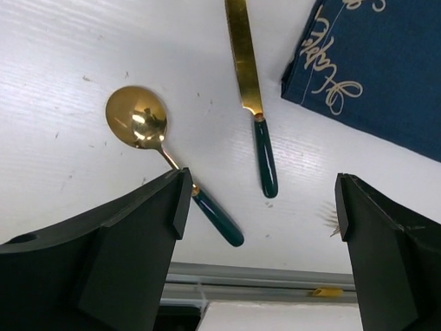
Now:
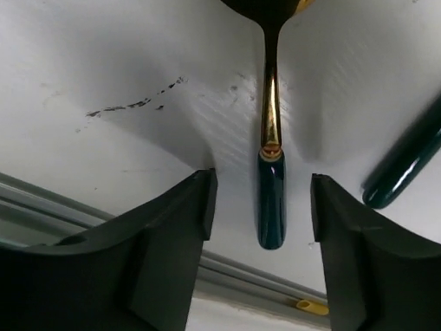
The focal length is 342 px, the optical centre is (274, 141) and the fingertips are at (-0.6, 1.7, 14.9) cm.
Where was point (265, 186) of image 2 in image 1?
[205, 208]
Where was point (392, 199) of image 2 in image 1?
[276, 185]
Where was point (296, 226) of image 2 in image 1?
[251, 225]
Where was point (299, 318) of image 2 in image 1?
[318, 303]
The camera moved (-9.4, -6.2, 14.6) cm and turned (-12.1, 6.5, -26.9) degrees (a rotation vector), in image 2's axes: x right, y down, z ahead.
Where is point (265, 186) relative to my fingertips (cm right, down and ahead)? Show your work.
In image 1: (205, 208)
Lens distortion: small
With the camera's turn undone = (205, 208) rotated by (12.1, -6.5, 26.9) degrees = (159, 90)
Shift in x = 159 - 265 = -106 px
Pixels from centre = 159 - 274 = -115 px
Depth = (focal length · move right - pixels from centre · move ahead) / shift = (342 · (-9.4) - (-115) · 14.6) / (-106) = (-3214.8 - (-1679)) / (-106) = -1535.8 / (-106) = 14.5 cm
Right of the camera = (x - centre x) · depth / focal length = (265 - 274) · 14.5 / 342 = -0.4 cm
Down from the camera = (y - centre y) · depth / focal length = (186 - 141) · 14.5 / 342 = 1.9 cm
Offset = (right, down, depth) - fingertips = (-0.4, 1.9, 14.5) - (-0.6, 1.7, 14.9) = (0.2, 0.2, -0.4) cm
Would closing now pinch that exact spot? yes
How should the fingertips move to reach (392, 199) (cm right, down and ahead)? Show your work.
In image 1: (276, 185)
Lens distortion: small
With the camera's turn undone = (276, 185) rotated by (12.1, -6.5, 26.9) degrees = (235, 102)
Shift in x = 235 - 392 = -157 px
Pixels from centre = 235 - 274 = -39 px
Depth = (focal length · move right - pixels from centre · move ahead) / shift = (342 · (-9.4) - (-39) · 14.6) / (-157) = (-3214.8 - (-569.4)) / (-157) = -2645.4 / (-157) = 16.8 cm
Right of the camera = (x - centre x) · depth / focal length = (392 - 274) · 16.8 / 342 = 5.8 cm
Down from the camera = (y - centre y) · depth / focal length = (199 - 141) · 16.8 / 342 = 2.8 cm
Offset = (right, down, depth) - fingertips = (5.8, 2.8, 16.8) - (-0.6, 1.7, 14.9) = (6.4, 1.1, 1.9) cm
Would closing now pinch that exact spot? no
